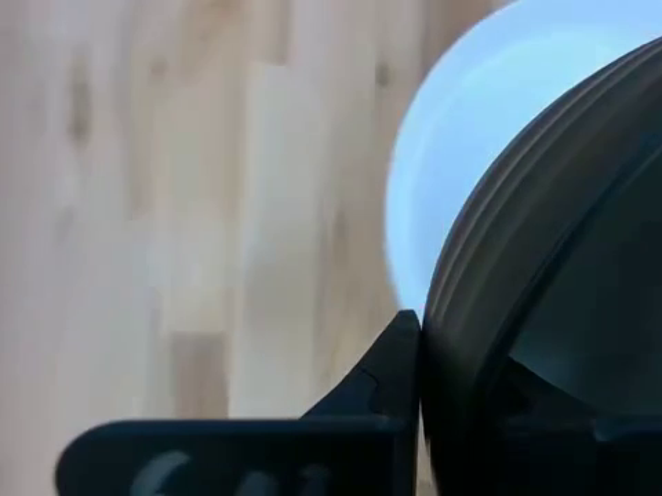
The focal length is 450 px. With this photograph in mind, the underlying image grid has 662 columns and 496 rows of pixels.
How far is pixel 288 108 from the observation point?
0.806 ft

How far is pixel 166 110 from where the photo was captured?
0.796 feet

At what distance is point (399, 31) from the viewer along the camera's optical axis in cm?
24.8

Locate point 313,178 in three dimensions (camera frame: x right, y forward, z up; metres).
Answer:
(-0.008, 0.247, 0.038)

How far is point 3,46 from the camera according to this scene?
0.238 m

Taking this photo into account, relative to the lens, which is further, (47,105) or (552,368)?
(47,105)

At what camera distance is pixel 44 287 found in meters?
0.241

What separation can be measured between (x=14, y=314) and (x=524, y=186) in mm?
257

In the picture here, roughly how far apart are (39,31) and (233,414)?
0.218 m

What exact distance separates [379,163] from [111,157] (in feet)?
0.458

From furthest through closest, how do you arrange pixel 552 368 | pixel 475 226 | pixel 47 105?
pixel 47 105, pixel 552 368, pixel 475 226

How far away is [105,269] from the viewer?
24.2 centimetres

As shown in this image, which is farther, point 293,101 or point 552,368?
point 293,101

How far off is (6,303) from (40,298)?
0.016 meters

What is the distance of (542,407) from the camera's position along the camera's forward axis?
5.8 centimetres

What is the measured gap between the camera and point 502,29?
23.0 centimetres

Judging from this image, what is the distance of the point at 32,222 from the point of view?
0.240 meters

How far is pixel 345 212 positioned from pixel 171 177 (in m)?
0.093

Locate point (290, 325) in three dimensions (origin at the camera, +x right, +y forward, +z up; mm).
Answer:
(-21, 248, -43)

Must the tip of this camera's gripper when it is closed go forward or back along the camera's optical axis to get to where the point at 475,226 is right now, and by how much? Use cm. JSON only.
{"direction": "back", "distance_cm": 2.2}

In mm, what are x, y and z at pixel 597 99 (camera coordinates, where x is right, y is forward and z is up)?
(46, 73, 26)

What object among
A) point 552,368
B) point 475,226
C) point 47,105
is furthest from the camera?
point 47,105

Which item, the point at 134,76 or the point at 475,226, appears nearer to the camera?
the point at 475,226

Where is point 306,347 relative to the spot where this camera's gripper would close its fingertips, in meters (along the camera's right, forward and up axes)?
(-0.035, 0.142, -0.035)

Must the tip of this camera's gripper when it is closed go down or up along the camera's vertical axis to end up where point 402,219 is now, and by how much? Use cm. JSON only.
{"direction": "up", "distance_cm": 3.5}

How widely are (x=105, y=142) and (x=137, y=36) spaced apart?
5.7 cm

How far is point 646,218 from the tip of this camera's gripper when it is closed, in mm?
71
